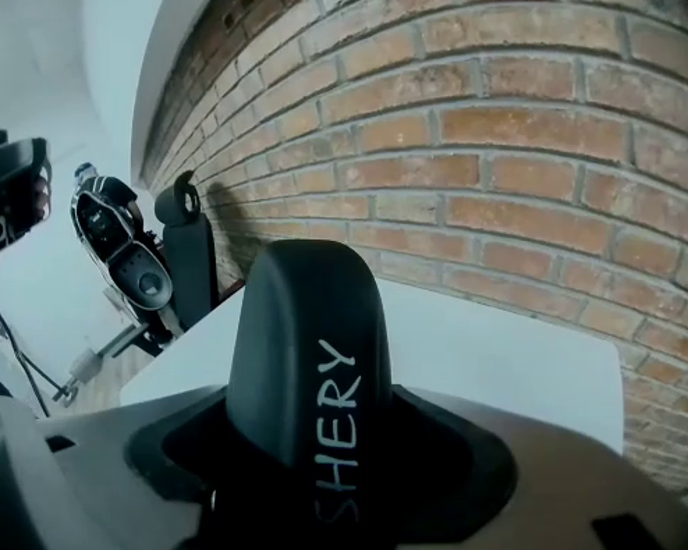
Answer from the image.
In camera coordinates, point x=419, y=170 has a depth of 29.5 centimetres.
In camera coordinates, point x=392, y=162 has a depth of 31.1 centimetres.
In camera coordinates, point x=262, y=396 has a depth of 7.4 centimetres.
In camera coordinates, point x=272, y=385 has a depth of 7.5 centimetres.
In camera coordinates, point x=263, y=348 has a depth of 8.4 centimetres.
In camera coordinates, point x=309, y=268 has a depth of 10.3 centimetres.
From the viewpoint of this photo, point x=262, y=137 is 41.8 centimetres away.
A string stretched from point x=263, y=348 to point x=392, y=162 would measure 32.8 centimetres.
